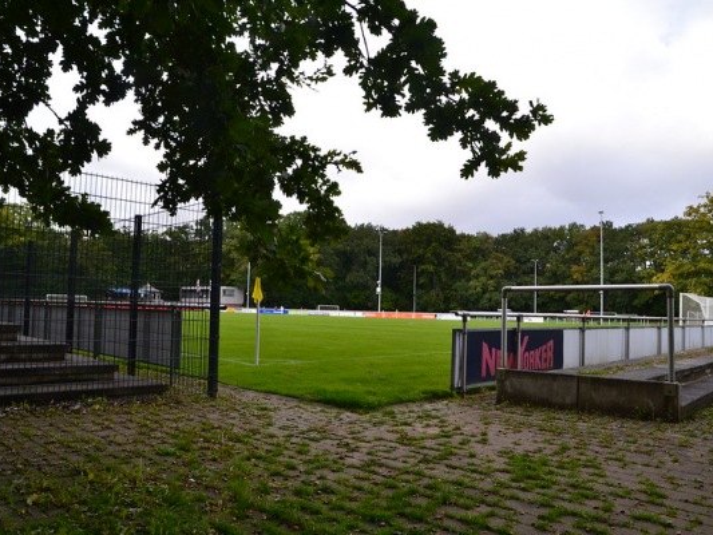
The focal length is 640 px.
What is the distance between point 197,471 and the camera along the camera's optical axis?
517 cm

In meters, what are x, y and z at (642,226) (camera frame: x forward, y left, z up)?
(79.83, -35.31, 5.03)

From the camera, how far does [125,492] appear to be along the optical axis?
14.9 feet

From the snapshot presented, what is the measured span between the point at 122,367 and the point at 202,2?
33.1 feet

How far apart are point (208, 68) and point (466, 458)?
4133 mm

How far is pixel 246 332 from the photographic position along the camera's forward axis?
85.7ft

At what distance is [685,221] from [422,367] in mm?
46044

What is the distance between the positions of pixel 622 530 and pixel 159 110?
3962mm

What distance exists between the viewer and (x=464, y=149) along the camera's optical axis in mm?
3713

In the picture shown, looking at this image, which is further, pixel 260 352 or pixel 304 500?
pixel 260 352

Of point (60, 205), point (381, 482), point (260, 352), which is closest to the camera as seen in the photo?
point (60, 205)

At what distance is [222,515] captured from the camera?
4.18 metres

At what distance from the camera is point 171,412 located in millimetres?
7929

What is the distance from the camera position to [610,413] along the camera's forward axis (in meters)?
8.40

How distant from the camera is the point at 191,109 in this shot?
11.6 feet

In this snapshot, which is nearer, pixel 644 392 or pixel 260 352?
pixel 644 392

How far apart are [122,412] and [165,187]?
4617mm

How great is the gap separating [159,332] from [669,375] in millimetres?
7225

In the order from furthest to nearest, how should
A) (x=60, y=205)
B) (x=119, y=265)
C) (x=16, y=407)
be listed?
(x=119, y=265) → (x=16, y=407) → (x=60, y=205)

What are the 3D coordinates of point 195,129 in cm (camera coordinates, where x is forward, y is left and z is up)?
(353, 89, 77)

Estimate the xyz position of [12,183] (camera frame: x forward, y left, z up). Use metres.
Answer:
(4.35, 2.35, 0.57)

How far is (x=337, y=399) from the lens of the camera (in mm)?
9114
